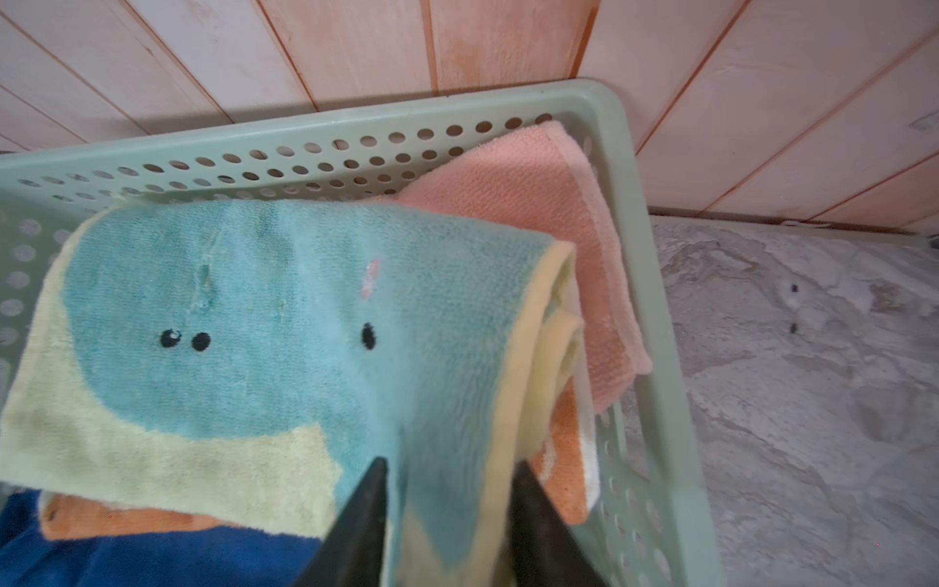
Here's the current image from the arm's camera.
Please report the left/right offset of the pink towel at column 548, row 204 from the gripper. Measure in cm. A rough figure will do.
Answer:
right 4 centimeters
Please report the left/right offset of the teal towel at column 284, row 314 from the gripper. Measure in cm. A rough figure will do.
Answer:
left 7 centimeters
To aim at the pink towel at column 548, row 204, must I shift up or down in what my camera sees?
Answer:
up
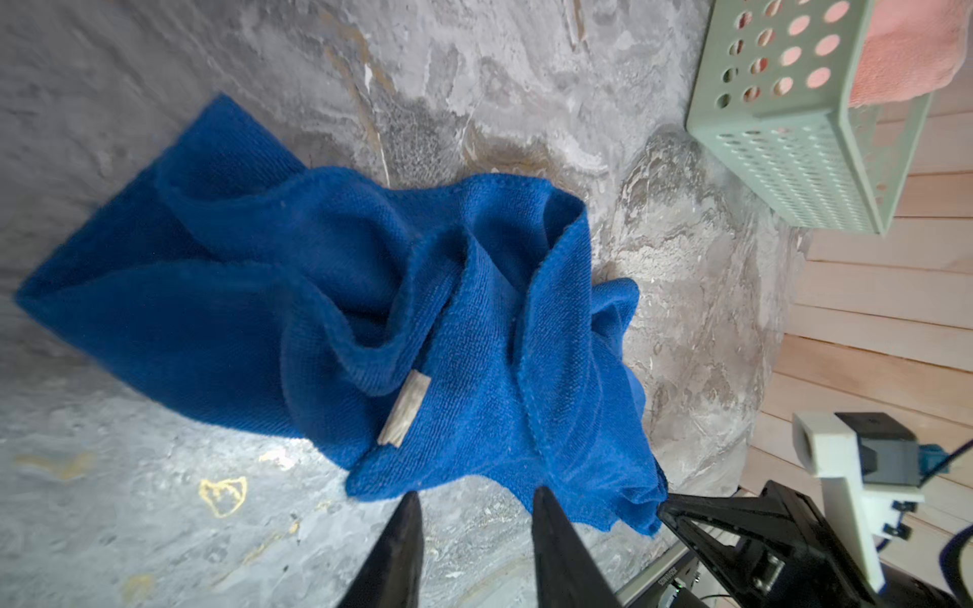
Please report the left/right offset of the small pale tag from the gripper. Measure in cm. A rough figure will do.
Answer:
left 2 centimeters
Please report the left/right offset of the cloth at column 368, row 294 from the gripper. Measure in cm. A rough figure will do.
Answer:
left 4 centimeters
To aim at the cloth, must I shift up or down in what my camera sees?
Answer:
up
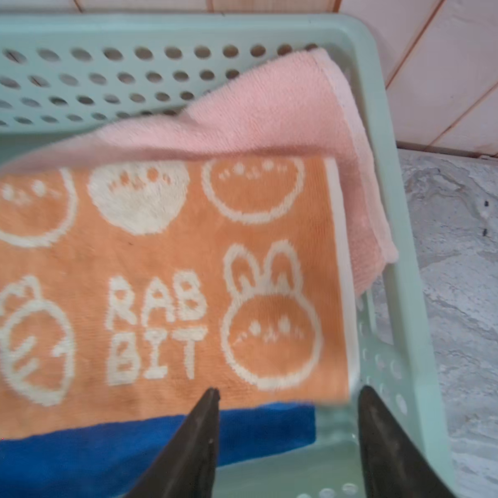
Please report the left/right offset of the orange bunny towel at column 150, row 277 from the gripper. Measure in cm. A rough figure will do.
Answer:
left 7 centimeters
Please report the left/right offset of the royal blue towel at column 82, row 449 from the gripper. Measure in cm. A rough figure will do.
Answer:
left 11 centimeters
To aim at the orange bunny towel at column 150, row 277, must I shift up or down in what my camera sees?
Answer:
up
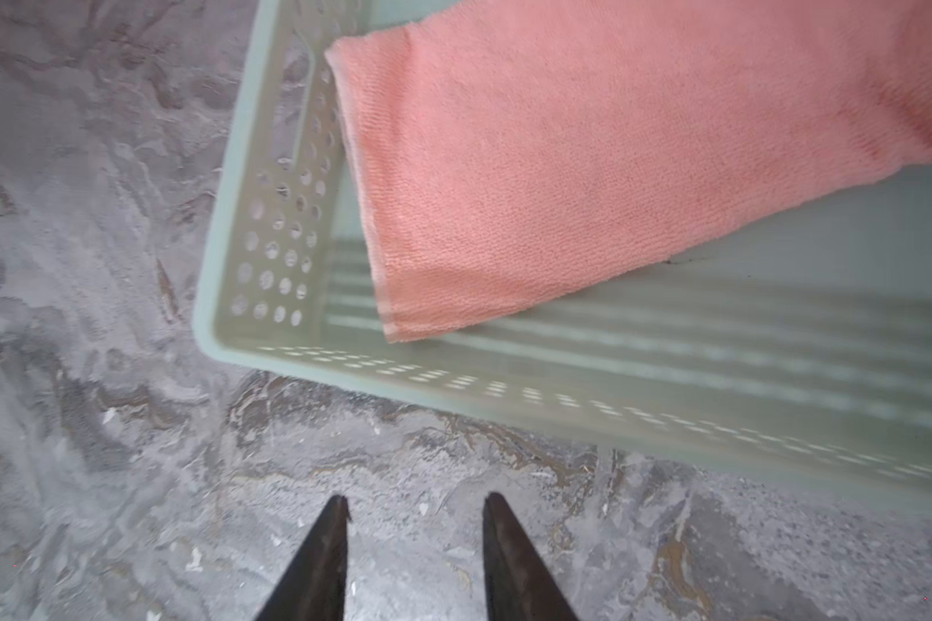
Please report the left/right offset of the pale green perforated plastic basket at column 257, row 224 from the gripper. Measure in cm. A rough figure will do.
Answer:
left 8 centimeters
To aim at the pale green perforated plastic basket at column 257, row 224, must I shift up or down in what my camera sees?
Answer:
up
